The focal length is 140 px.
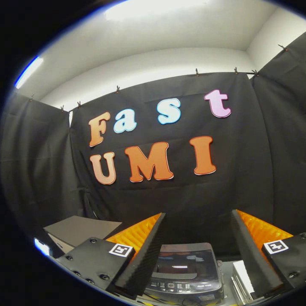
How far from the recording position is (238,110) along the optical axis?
0.909m

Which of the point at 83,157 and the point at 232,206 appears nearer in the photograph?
the point at 232,206

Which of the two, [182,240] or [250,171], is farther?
[182,240]

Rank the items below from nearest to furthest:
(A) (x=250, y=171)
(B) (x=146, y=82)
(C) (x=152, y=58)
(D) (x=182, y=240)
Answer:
(A) (x=250, y=171) → (D) (x=182, y=240) → (B) (x=146, y=82) → (C) (x=152, y=58)

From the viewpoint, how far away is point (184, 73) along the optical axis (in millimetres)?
1198

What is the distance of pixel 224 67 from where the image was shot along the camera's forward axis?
5.189 feet

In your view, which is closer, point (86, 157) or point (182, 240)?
point (182, 240)

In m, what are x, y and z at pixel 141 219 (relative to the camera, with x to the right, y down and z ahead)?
(-0.152, 0.664, 1.128)

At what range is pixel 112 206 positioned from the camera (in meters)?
1.260

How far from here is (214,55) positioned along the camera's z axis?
1.665 metres

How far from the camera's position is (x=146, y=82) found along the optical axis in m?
1.277

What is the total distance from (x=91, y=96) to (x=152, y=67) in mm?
1090

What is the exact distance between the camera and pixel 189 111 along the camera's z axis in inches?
40.74

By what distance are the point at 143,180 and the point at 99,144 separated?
2.051 feet

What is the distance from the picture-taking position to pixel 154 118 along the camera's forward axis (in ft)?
3.724

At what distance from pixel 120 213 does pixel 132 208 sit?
0.207 metres

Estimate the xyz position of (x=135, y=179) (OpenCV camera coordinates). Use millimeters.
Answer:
(-153, 243, 1127)

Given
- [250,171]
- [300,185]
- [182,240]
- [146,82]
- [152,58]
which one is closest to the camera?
[300,185]

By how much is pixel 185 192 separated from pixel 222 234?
0.531 meters

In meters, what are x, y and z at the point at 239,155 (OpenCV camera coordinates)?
(0.611, 0.015, 0.862)

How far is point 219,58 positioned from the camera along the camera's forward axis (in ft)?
5.342

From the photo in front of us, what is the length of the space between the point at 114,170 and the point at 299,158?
57.77 inches

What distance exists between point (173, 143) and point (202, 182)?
0.398 m
